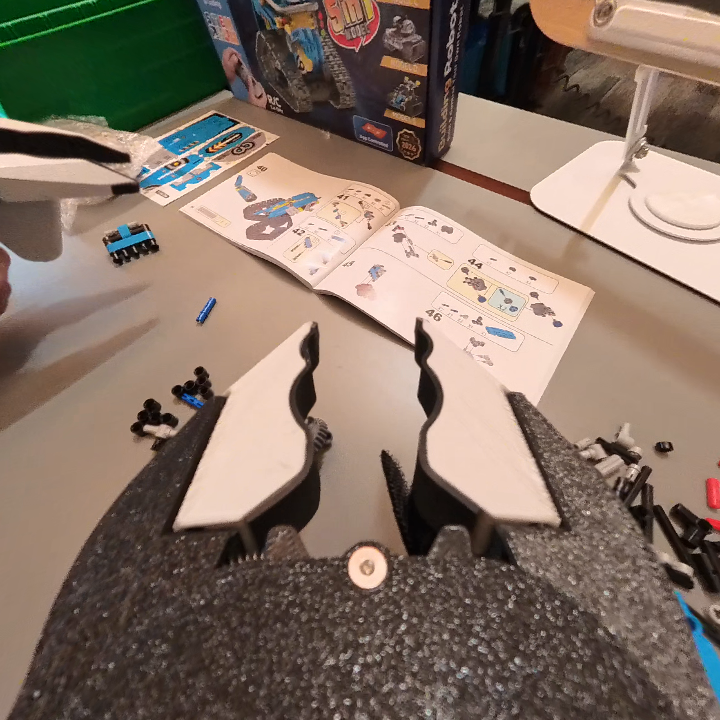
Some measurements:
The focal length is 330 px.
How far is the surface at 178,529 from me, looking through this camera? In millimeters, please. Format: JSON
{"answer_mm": 63}

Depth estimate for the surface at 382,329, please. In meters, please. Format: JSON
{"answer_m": 0.248}

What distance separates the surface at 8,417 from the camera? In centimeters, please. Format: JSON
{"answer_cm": 23.0}

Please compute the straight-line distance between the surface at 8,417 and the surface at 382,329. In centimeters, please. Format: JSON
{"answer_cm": 25.9}

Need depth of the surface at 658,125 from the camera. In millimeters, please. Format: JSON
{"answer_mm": 1628}

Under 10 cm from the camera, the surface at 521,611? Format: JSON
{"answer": true}

